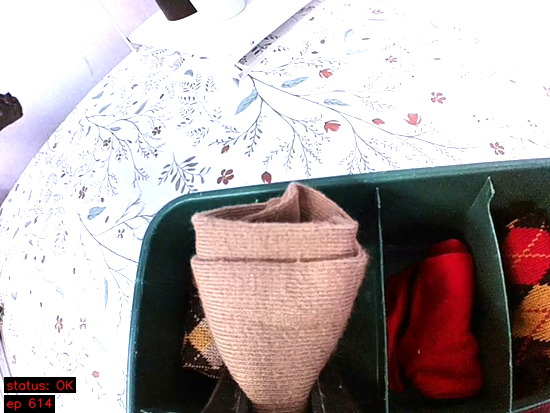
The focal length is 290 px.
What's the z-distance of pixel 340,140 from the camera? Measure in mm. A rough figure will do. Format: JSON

{"result_mm": 243}

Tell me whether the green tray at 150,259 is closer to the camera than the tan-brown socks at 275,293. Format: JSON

{"result": false}

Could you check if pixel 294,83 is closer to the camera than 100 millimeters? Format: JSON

{"result": false}

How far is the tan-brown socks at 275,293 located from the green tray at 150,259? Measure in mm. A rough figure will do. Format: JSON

{"result_mm": 104}

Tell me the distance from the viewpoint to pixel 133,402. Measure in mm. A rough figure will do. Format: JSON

{"result_mm": 111}

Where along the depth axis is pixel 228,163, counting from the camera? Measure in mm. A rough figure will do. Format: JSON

{"result_mm": 266}

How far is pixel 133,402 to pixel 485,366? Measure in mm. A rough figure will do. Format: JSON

{"result_mm": 179}

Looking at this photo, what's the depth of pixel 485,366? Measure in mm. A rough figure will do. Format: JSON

{"result_mm": 108}

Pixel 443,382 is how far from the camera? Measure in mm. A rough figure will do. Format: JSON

{"result_mm": 113}

